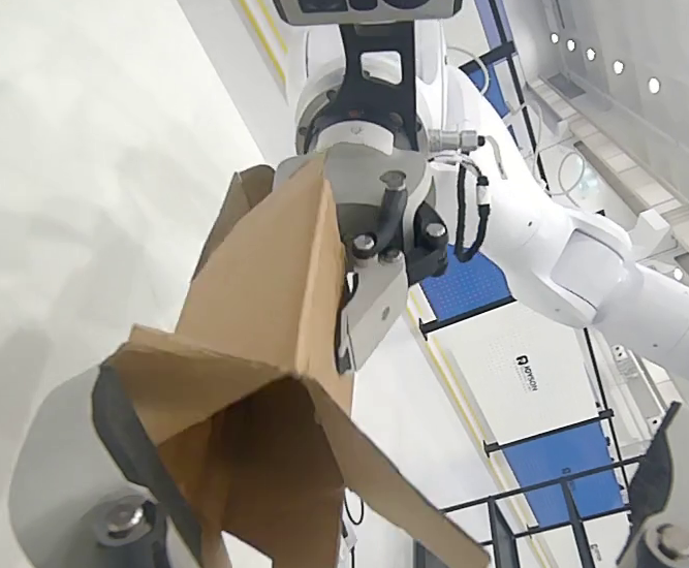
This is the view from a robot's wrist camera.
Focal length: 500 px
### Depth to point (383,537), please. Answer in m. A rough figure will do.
1.91 m, roughly.

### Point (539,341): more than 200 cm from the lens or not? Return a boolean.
true

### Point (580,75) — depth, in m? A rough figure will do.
6.54 m or so.

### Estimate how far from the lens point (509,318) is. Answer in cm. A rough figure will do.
Looks like 352 cm.

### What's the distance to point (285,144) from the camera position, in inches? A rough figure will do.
106 in from the camera.

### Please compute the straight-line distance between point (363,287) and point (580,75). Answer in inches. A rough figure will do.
I'd say 297 in.

